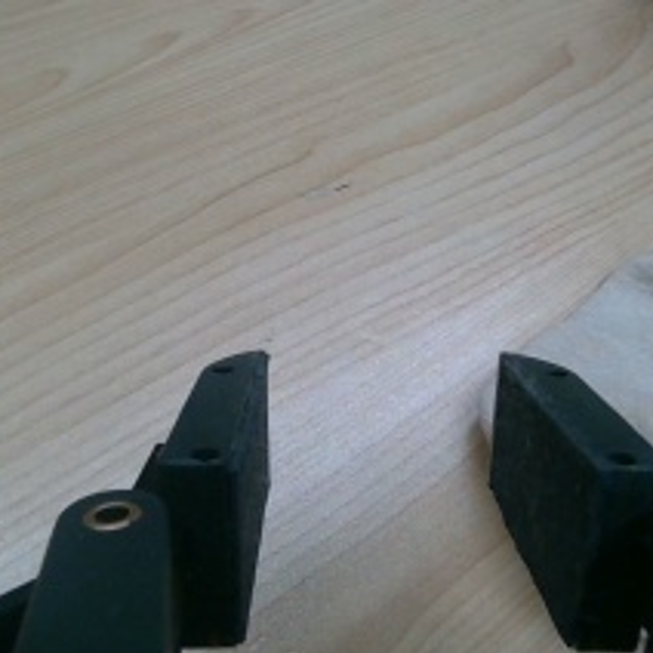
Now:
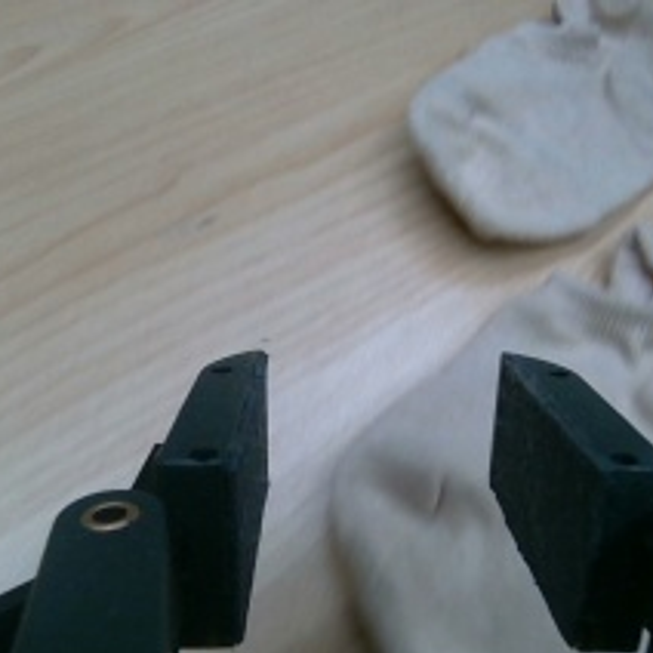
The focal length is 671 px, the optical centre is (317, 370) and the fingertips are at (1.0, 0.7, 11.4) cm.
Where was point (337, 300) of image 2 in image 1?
[469, 256]
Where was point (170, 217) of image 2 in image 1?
[311, 181]
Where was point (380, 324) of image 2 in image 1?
[509, 278]
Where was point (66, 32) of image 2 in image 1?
[201, 21]
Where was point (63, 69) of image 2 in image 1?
[202, 53]
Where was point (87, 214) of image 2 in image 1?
[235, 177]
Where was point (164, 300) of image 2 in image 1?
[310, 253]
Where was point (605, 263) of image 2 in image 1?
out of view
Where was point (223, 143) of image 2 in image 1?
[352, 119]
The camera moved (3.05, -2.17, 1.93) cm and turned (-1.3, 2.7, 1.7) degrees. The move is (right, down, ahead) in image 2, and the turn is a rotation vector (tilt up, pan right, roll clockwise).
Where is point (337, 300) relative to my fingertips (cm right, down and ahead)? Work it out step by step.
In image 1: (469, 256)
Lens distortion: small
Corrected for the turn = (469, 256) rotated by (1.3, -2.7, -1.7) degrees = (433, 237)
Parallax in x = 433 − 337 = 96 px
Pixels from centre = 433 − 317 = 116 px
Depth = (focal length × move right − pixels from centre × move ahead) / parallax = (671 × 3.05 − 116 × 1.93) / 96 = (2046.55 − 223.88) / 96 = 1822.67 / 96 = 19.0 cm
Right of the camera = (x − centre x) × depth / focal length = (337 − 317) × 19.0 / 671 = 0.6 cm
Down from the camera = (y − centre y) × depth / focal length = (300 − 370) × 19.0 / 671 = -2.0 cm
Offset = (right, down, depth) − fingertips = (0.6, -2.0, 19.0) − (1.0, 0.7, 11.4) = (-0.4, -2.7, 7.6) cm
Between the fingers? no
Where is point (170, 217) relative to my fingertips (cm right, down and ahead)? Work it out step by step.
In image 1: (311, 181)
Lens distortion: small
Corrected for the turn = (311, 181) rotated by (1.3, -2.7, -1.7) degrees = (273, 165)
Parallax in x = 273 − 170 = 103 px
Pixels from centre = 273 − 317 = -44 px
Depth = (focal length × move right − pixels from centre × move ahead) / parallax = (671 × 3.05 − (-44) × 1.93) / 103 = (2046.55 − (-84.92)) / 103 = 2131.47 / 103 = 20.7 cm
Right of the camera = (x − centre x) × depth / focal length = (170 − 317) × 20.7 / 671 = -4.5 cm
Down from the camera = (y − centre y) × depth / focal length = (217 − 370) × 20.7 / 671 = -4.7 cm
Offset = (right, down, depth) − fingertips = (-4.5, -4.7, 20.7) − (1.0, 0.7, 11.4) = (-5.5, -5.4, 9.3) cm
Between the fingers? no
